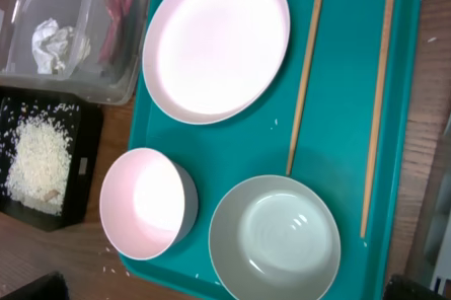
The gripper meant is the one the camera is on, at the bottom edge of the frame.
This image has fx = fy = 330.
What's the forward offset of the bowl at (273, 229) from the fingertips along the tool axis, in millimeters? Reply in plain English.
In the pointing direction, the distance still to close between the jaws and the bowl at (273, 229) is 205 mm.
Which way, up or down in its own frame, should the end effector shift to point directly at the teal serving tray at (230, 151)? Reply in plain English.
In the gripper frame, the vertical direction toward the teal serving tray at (230, 151) is down.
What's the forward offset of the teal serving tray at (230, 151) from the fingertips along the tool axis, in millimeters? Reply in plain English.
In the pointing direction, the distance still to close between the jaws and the teal serving tray at (230, 151) is 268 mm.
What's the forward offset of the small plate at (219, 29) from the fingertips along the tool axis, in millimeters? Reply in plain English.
In the pointing direction, the distance still to close between the jaws and the small plate at (219, 29) is 339 mm.
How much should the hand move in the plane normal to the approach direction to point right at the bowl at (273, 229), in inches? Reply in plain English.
Aligning the claw with the bowl at (273, 229) in gripper coordinates takes 1.9 in to the right and 4.7 in down.
